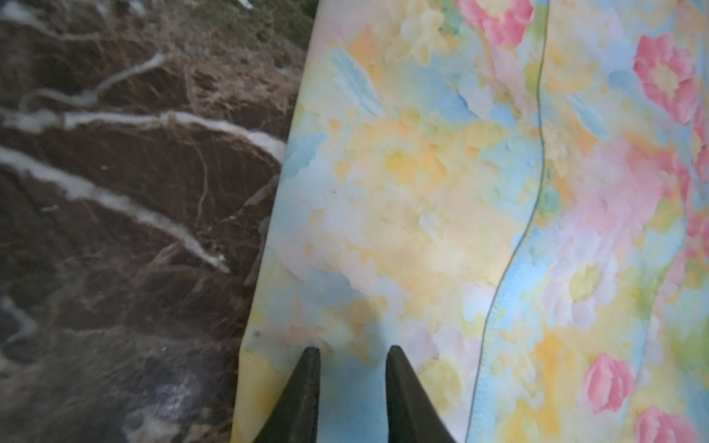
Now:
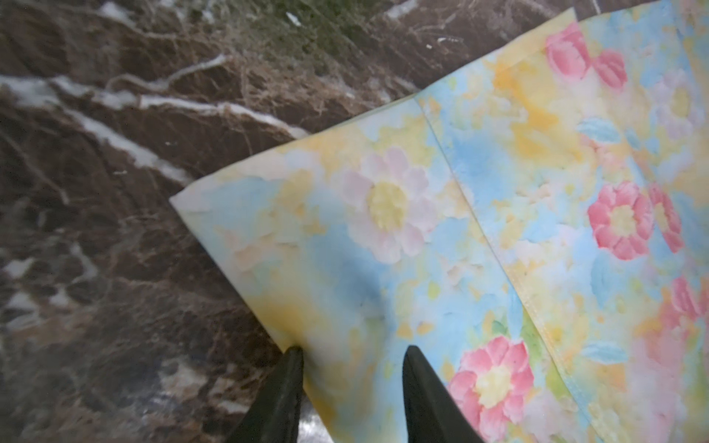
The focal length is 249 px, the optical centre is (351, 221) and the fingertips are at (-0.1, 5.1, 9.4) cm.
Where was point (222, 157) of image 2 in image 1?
[171, 176]
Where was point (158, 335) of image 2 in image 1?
[117, 387]
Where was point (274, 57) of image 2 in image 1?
[223, 50]
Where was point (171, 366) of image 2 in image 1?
[136, 419]
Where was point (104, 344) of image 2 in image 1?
[55, 405]
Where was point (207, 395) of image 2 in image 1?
out of view
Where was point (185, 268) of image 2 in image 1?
[141, 309]
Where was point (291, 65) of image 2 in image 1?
[245, 58]
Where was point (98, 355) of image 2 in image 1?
[49, 418]
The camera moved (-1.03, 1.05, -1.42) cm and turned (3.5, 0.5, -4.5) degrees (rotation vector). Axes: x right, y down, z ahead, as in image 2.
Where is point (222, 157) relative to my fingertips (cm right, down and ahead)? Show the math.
Match in image 1: (171, 176)
Lens distortion: small
Corrected for the turn = (171, 176) rotated by (-3.5, -0.5, 4.5) degrees = (173, 177)
Shift in x = 173 − 222 = -49 px
Pixels from centre = 173 − 351 = -178 px
Depth = (focal length × move right − pixels from centre × move ahead) ÷ shift = (249 × (-1.03) − (-178) × (-1.42)) ÷ (-49) = (-256.47 − 252.76) ÷ (-49) = -509.23 ÷ (-49) = 10.4 cm
Right of the camera ≈ -5.4 cm
Down from the camera ≈ -2.5 cm
Offset = (right, down, depth) − fingertips = (-5.4, -2.5, 10.4) − (-0.1, 5.1, 9.4) = (-5.3, -7.6, 1.0) cm
If I closed now, would that point be between the fingertips? no
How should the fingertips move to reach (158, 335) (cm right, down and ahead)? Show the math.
Match in image 1: (117, 387)
Lens distortion: small
Corrected for the turn = (117, 387) rotated by (-3.5, -0.5, 4.5) degrees = (89, 391)
Shift in x = 89 − 158 = -69 px
Pixels from centre = 89 − 351 = -262 px
Depth = (focal length × move right − pixels from centre × move ahead) ÷ shift = (249 × (-1.03) − (-262) × (-1.42)) ÷ (-69) = (-256.47 − 372.04) ÷ (-69) = -628.51 ÷ (-69) = 9.1 cm
Right of the camera ≈ -7.1 cm
Down from the camera ≈ 3.9 cm
Offset = (right, down, depth) − fingertips = (-7.1, 3.9, 9.1) − (-0.1, 5.1, 9.4) = (-7.0, -1.2, -0.3) cm
If I closed now, would that point be between the fingertips? no
